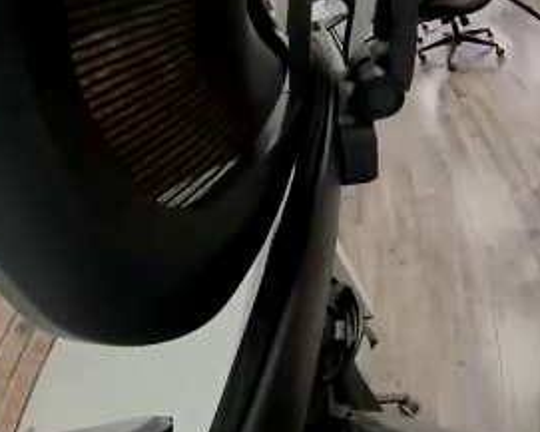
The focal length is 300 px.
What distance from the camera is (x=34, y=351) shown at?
0.62m

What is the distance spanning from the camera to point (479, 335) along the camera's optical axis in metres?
0.86

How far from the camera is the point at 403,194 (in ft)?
4.93

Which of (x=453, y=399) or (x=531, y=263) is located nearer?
(x=453, y=399)

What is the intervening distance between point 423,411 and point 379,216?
37.06 inches

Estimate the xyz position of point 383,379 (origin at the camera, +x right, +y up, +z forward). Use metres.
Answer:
(0.413, -0.574, 0.932)

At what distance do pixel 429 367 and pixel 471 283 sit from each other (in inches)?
14.42

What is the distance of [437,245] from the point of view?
3.926 ft

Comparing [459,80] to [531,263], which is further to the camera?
[459,80]

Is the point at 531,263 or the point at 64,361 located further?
the point at 531,263

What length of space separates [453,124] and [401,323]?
4.296 ft

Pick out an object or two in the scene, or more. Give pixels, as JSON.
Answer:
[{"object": "mesh headrest", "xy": [100, 56]}]

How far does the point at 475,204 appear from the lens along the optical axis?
1.23m

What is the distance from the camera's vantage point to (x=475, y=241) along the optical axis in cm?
111.2

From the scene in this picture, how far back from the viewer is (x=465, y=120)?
5.407ft

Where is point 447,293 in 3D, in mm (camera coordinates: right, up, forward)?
(686, -282, 1032)

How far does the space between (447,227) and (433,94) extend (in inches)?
49.94

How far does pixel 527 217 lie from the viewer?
1.05 m
